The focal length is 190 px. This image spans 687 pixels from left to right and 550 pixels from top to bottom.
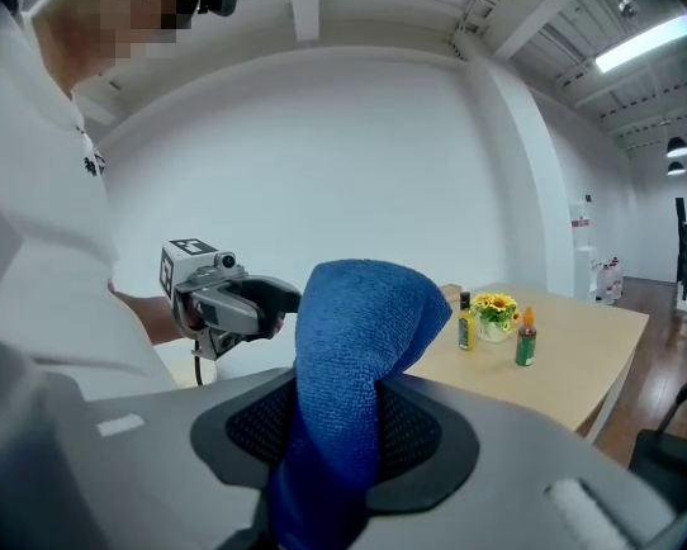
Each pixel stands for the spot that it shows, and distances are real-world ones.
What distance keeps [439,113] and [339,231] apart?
1.115m

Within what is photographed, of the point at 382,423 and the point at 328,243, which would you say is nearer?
the point at 382,423

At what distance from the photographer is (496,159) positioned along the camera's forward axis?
43.08 inches

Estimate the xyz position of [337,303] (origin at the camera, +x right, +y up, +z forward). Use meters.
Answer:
(-0.003, -0.015, 0.099)

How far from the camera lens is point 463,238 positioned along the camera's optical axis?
1094 mm

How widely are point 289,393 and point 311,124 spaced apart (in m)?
1.216

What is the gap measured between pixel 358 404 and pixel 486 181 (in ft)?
5.193

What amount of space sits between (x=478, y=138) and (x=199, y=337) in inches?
71.33

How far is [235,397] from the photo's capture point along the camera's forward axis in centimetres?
6.1

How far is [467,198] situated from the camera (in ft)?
3.533

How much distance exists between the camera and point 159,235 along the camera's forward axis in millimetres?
815

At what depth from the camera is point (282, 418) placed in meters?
0.079

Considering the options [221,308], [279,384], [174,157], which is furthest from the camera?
[174,157]

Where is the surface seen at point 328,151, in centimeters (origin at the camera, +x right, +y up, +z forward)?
(-7.4, 66.6, 92.5)

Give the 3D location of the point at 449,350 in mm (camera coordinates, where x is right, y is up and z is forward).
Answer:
(372, -263, 602)

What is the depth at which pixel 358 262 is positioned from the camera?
107 mm

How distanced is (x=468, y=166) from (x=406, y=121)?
1.668 feet

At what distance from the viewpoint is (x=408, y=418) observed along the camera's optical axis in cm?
6.6

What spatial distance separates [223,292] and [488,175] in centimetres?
164.1

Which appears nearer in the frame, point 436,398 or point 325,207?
point 436,398

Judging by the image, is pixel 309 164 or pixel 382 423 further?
pixel 309 164

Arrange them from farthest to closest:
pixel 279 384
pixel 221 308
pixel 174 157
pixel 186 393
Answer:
pixel 174 157 > pixel 221 308 > pixel 279 384 > pixel 186 393

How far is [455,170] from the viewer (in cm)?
105.0
